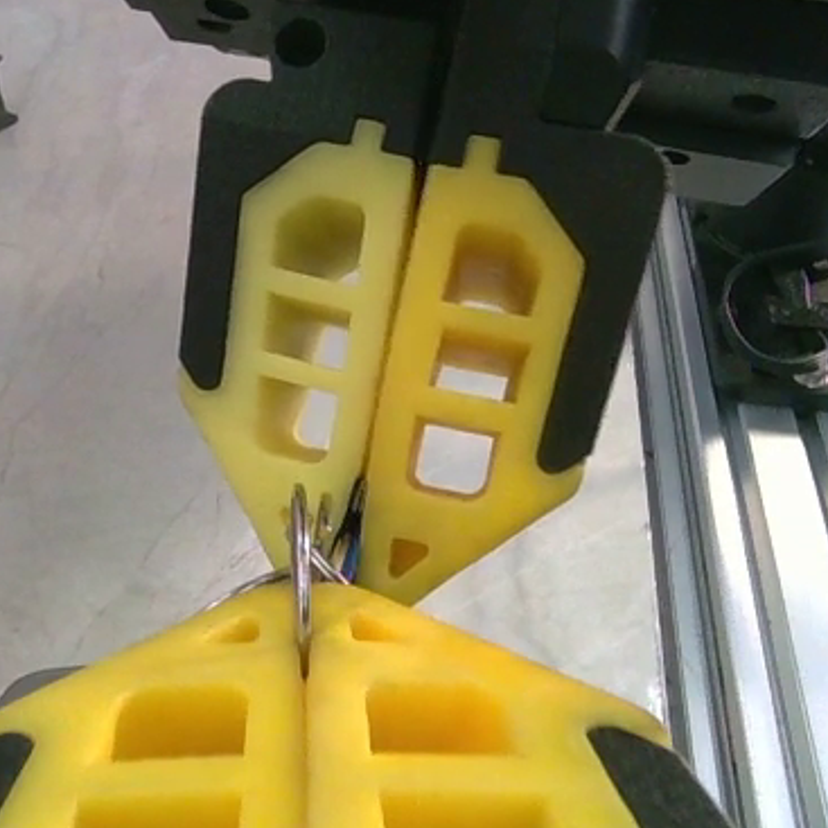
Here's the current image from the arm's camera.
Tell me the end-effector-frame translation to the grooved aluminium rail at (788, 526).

right by 17.6 cm, down by 13.8 cm and forward by 18.0 cm

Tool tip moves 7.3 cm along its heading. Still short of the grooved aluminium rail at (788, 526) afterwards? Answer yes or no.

yes

